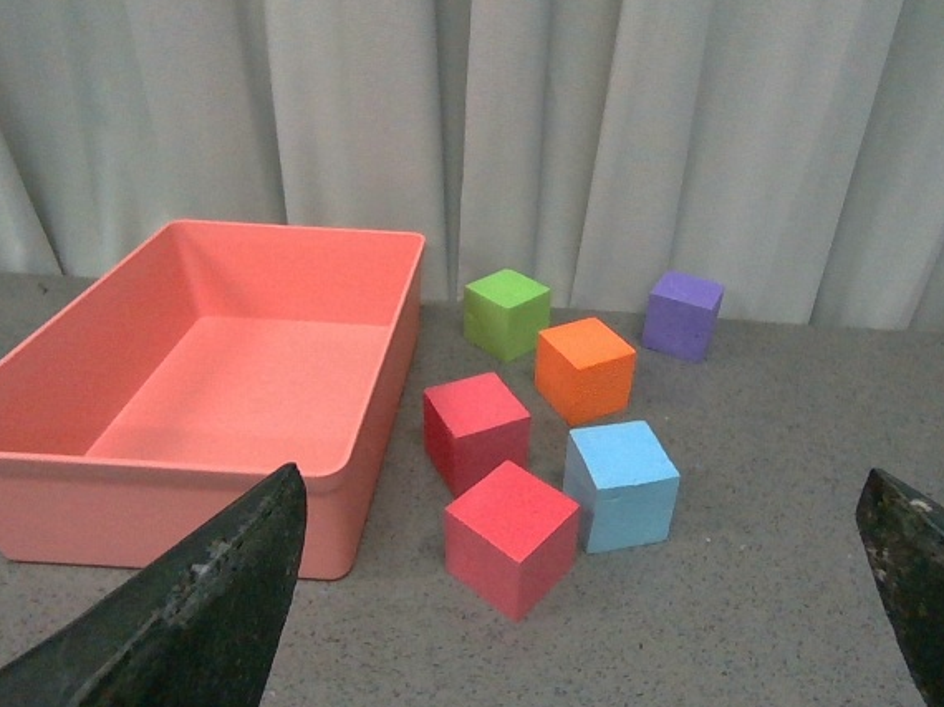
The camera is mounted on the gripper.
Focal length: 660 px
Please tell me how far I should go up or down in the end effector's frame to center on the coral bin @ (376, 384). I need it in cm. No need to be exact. For the arm to point straight at the coral bin @ (376, 384), its up/down shift in the end effector's frame is 16 cm down.
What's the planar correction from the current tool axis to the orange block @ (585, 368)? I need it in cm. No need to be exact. Move the gripper 5 cm to the right and 20 cm down.
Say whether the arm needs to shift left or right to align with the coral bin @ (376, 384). Going by the photo, left.
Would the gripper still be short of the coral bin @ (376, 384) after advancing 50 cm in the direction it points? No.
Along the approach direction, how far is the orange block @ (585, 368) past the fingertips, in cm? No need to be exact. Close to 38 cm.
